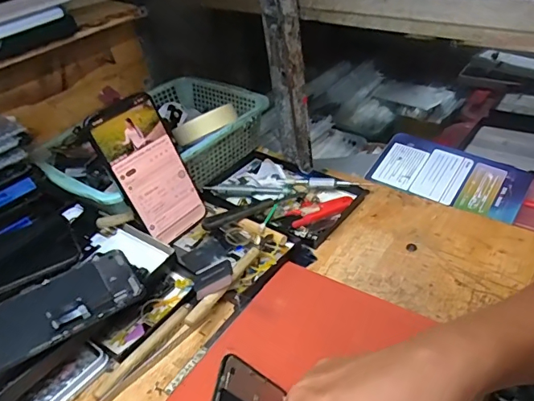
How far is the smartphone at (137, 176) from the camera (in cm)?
49.9
